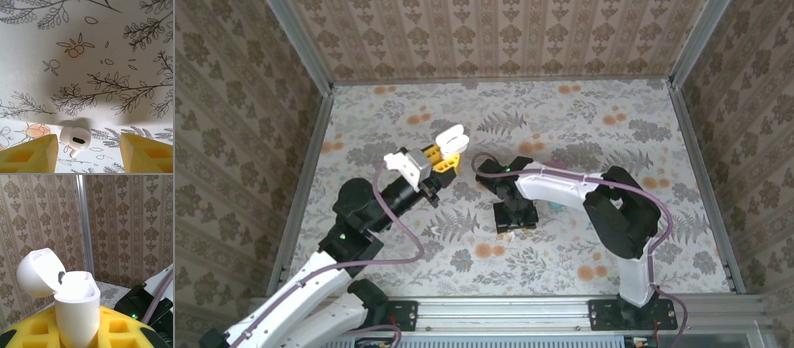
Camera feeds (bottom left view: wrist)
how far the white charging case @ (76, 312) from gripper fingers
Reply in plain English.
Straight-line range from the fingertips to the white charging case @ (76, 312): 39 mm.

